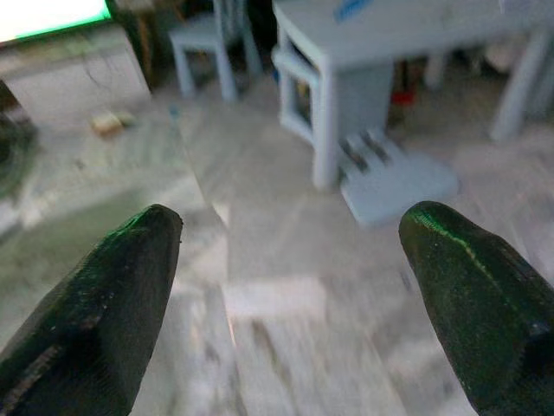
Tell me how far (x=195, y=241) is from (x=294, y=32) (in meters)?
0.68

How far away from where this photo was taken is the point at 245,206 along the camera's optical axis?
112.1 centimetres

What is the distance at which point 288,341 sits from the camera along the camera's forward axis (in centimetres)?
83.6

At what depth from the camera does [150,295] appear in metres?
0.08

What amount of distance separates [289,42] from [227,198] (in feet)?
1.82

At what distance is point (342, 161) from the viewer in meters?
1.16

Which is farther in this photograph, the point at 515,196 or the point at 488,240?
the point at 515,196

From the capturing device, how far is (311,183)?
1.16m

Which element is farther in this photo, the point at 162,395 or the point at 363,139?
the point at 363,139

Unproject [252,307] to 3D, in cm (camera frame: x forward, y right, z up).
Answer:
(90.0, -6.9, -25.2)

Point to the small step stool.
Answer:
(395, 178)

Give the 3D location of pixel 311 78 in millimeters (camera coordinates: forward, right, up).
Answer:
(1024, 93, 381)

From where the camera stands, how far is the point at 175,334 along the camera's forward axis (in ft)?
2.87

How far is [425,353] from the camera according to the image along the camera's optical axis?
0.79m

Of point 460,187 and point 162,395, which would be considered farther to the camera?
point 460,187

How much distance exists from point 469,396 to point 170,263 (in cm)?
7.7

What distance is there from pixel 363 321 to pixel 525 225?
0.53m

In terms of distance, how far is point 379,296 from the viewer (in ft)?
2.88
